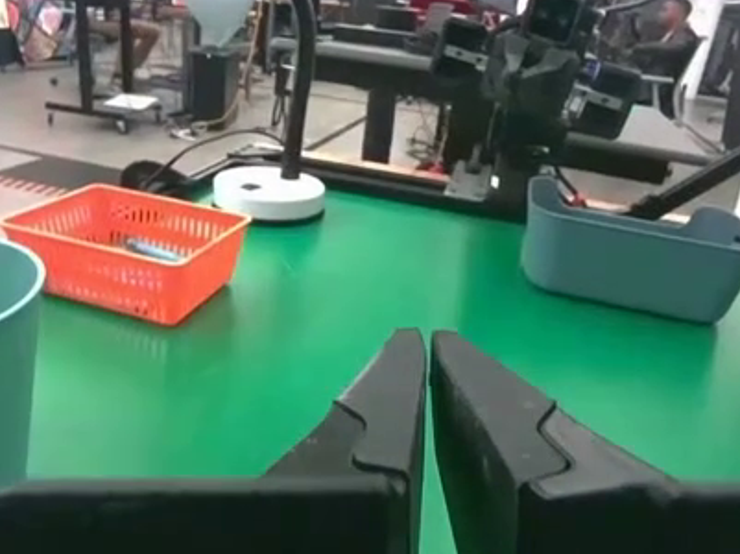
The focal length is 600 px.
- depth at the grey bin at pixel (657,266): 51.7 centimetres
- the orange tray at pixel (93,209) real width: 16.7 centimetres
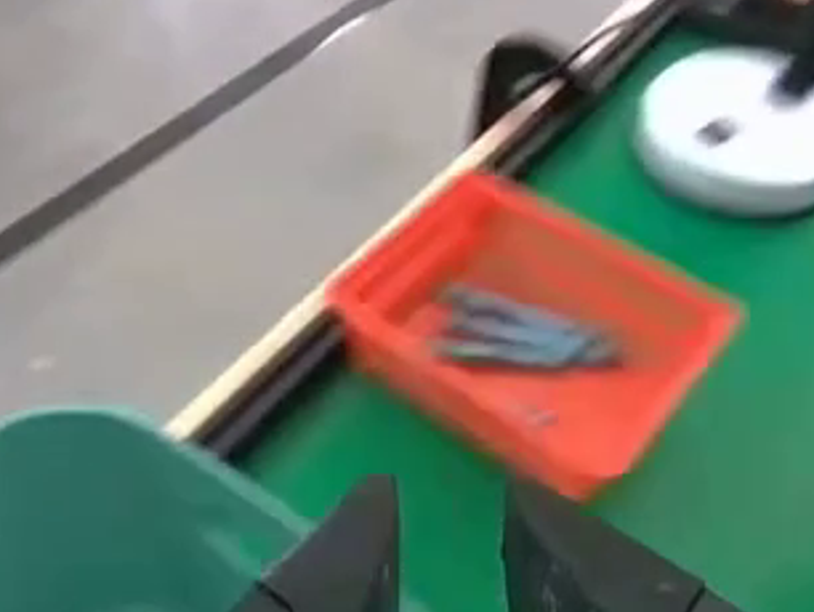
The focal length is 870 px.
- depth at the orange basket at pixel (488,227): 44.2 centimetres
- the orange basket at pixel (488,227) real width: 15.4 centimetres
